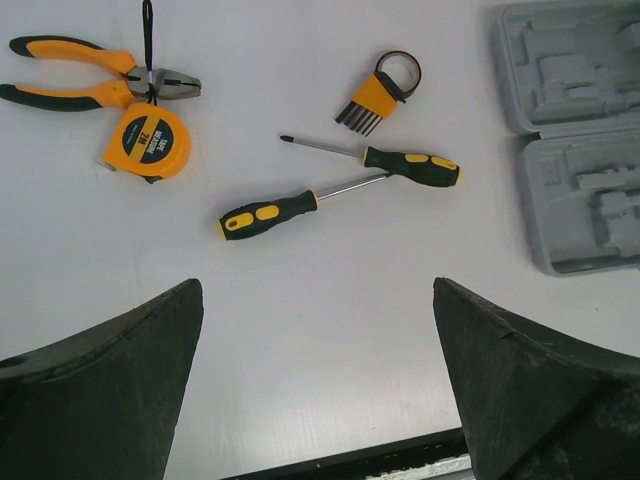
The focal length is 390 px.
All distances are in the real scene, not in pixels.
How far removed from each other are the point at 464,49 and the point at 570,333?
27.7 centimetres

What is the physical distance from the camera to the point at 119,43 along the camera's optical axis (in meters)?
0.340

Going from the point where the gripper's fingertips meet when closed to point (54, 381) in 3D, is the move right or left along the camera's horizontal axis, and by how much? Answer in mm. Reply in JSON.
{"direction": "left", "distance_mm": 44}

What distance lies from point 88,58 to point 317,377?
330mm

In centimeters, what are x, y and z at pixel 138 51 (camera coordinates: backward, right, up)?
(-34.1, -16.3, 16.7)

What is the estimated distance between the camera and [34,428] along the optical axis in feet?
0.205

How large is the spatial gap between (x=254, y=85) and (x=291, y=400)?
0.894 ft

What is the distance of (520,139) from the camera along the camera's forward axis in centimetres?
35.6

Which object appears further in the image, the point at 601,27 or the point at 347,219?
the point at 601,27

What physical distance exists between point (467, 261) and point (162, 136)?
278 mm

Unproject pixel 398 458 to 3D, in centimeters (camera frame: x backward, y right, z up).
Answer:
(-31.8, 6.2, -18.0)

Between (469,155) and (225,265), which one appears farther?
(469,155)

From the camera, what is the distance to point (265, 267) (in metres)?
0.328

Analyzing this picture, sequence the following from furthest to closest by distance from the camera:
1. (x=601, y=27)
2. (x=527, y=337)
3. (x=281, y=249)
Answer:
1. (x=601, y=27)
2. (x=281, y=249)
3. (x=527, y=337)

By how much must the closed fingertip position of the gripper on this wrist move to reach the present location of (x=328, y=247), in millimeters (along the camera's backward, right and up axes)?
(-184, 7, 13)

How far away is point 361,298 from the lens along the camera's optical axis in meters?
0.331

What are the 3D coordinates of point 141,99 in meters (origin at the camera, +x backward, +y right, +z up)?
(-0.327, -0.154, 0.119)

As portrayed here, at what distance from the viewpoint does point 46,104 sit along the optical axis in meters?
0.317

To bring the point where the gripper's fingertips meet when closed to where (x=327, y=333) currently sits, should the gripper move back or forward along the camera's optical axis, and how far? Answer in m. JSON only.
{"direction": "forward", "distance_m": 0.176}

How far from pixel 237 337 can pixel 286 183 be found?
13.6cm

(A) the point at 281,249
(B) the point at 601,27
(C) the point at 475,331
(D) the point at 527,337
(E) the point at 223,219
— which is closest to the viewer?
(D) the point at 527,337

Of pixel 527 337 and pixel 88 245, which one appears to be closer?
pixel 527 337

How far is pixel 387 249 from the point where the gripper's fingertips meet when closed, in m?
0.197

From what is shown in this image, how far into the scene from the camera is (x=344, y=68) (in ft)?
1.158

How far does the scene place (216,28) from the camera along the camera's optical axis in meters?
0.349

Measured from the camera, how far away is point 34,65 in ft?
1.090

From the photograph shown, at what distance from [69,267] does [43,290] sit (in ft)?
0.088
